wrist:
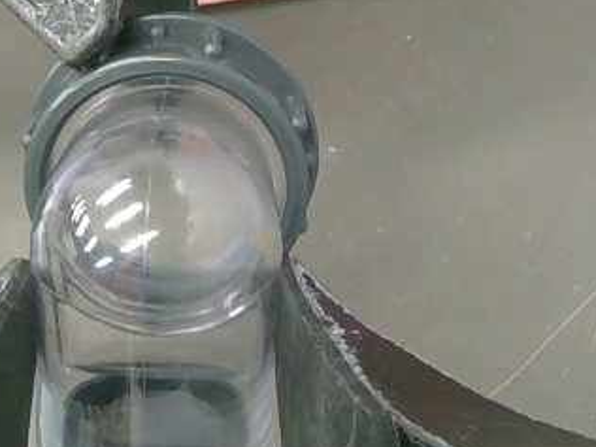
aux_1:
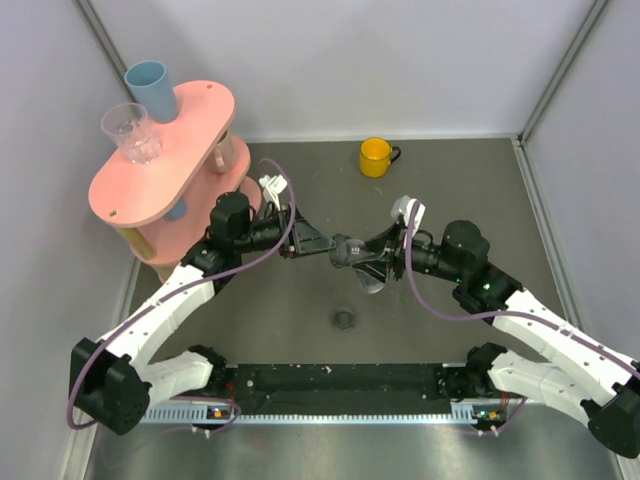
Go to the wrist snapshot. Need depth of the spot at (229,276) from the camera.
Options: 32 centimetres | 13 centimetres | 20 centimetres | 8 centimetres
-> 13 centimetres
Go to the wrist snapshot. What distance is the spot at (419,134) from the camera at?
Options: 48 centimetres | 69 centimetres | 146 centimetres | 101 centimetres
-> 48 centimetres
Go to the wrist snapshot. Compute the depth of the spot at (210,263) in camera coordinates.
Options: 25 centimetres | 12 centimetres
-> 12 centimetres
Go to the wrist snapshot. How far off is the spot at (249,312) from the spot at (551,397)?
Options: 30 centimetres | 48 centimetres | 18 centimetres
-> 30 centimetres
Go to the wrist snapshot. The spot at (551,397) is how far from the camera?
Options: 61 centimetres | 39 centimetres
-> 39 centimetres
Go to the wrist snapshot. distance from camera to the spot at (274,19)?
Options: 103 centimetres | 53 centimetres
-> 53 centimetres
